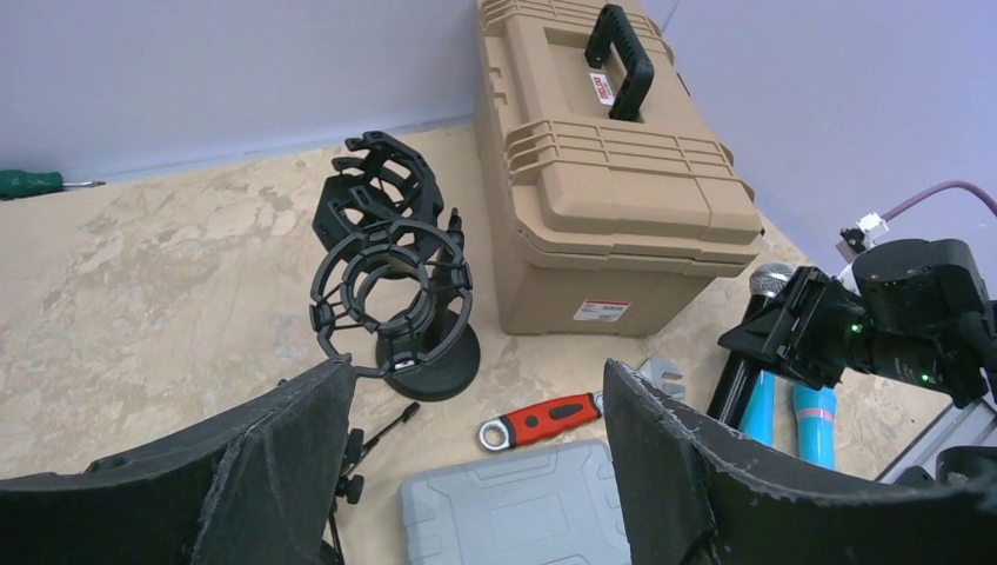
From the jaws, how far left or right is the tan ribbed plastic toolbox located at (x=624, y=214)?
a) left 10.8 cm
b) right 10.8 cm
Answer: b
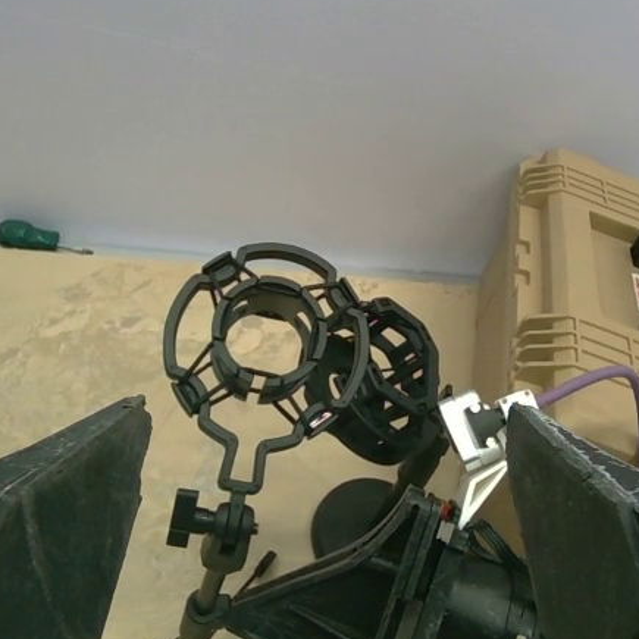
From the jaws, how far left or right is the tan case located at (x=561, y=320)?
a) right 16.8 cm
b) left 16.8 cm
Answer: a
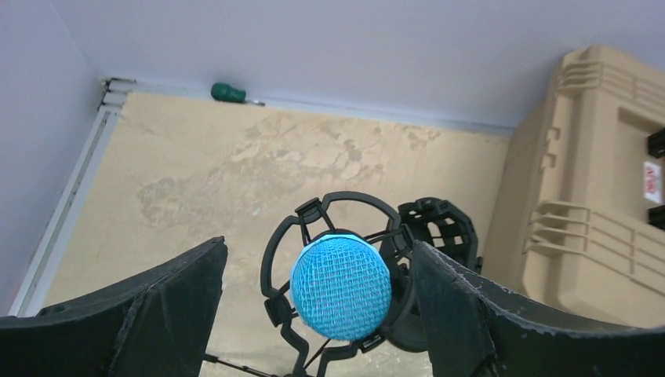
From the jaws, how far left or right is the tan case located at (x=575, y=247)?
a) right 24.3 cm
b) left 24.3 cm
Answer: a
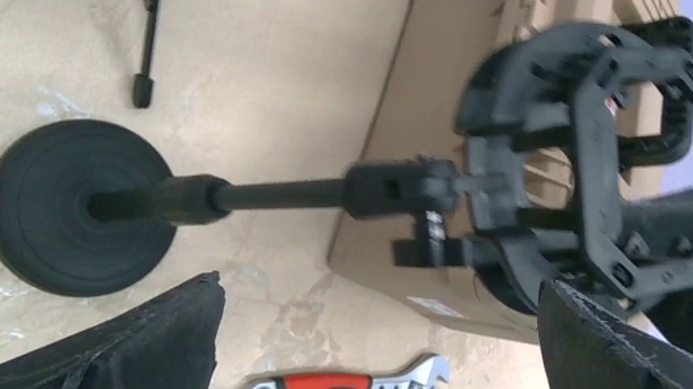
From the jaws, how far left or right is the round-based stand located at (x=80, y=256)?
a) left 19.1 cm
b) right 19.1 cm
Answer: a
